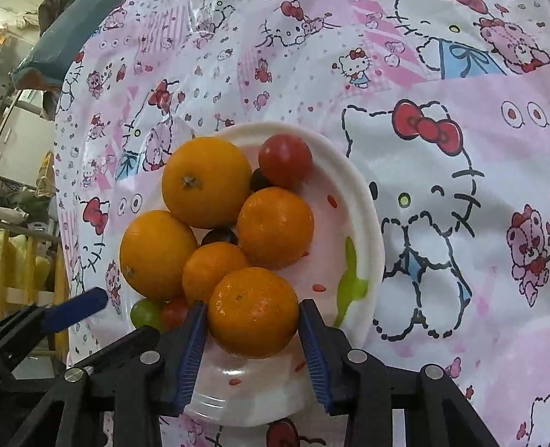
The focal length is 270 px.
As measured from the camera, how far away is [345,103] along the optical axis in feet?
0.508

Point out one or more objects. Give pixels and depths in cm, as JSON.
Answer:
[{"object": "mandarin", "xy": [253, 311], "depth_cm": 10.2}, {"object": "plate", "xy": [244, 414], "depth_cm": 11.6}]

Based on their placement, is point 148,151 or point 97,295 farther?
point 148,151

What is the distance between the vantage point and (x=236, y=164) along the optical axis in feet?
0.528

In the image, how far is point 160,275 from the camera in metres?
0.149

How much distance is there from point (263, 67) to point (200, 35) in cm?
17.0

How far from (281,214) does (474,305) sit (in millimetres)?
108

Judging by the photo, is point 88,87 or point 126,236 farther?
point 88,87

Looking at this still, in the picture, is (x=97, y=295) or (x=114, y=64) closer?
(x=97, y=295)

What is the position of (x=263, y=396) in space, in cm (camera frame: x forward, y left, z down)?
(12.2, 0.5, 9.3)

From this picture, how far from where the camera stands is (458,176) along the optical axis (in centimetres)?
10.8

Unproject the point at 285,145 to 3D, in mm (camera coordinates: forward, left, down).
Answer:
(139, -6, -42)

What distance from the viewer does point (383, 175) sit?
133 mm

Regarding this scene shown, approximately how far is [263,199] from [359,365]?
0.307 ft

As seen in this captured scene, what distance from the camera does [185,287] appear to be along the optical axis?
0.475ft

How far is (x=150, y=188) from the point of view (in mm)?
224

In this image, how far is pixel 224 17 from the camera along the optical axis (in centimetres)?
25.7

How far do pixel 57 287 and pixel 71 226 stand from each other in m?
1.195
